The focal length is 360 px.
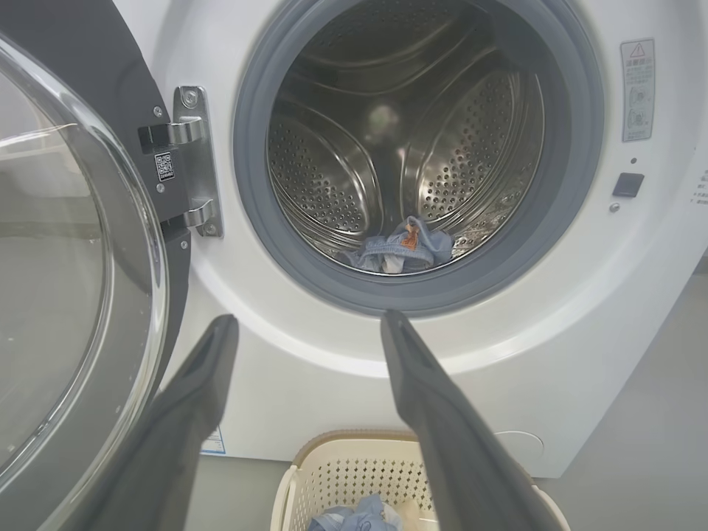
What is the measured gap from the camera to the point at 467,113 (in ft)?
2.162

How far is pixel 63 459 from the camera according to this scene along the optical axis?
189 millimetres

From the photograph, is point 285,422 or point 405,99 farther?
point 405,99

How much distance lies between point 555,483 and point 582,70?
1.912 ft

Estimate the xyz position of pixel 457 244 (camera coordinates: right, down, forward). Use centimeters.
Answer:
(12.7, -2.5, 46.2)

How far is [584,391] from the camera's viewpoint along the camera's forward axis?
0.454 m

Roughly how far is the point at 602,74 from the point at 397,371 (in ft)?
1.138

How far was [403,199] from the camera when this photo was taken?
28.58 inches

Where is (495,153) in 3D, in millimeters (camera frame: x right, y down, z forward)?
(256, -202, 686)

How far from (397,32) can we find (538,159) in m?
0.356

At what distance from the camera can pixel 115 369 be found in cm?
20.9

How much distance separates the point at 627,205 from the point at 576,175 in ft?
0.210

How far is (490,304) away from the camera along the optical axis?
415 mm

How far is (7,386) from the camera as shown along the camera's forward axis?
20.9cm

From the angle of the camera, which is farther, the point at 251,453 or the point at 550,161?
the point at 251,453

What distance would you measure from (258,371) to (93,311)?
23.0cm

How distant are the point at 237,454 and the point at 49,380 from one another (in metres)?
0.362

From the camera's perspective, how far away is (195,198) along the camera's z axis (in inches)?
13.45

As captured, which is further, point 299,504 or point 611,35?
point 299,504

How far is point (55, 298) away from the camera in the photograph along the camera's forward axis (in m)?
0.229

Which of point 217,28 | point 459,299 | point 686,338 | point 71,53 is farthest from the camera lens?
point 686,338

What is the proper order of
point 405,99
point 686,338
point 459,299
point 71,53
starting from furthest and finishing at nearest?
point 686,338 → point 405,99 → point 459,299 → point 71,53

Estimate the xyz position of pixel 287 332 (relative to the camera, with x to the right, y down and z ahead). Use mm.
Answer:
(-80, 82, 427)
